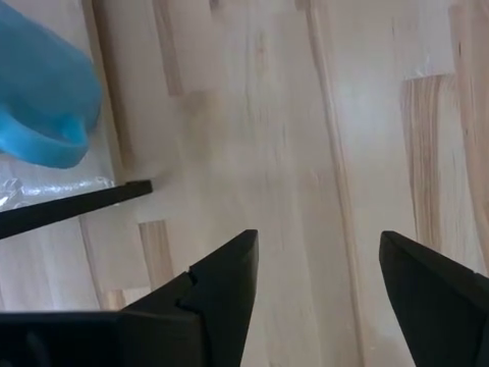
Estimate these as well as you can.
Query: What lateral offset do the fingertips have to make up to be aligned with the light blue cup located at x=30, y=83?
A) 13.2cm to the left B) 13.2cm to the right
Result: A
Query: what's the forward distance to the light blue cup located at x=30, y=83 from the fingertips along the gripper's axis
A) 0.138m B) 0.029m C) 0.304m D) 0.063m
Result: D
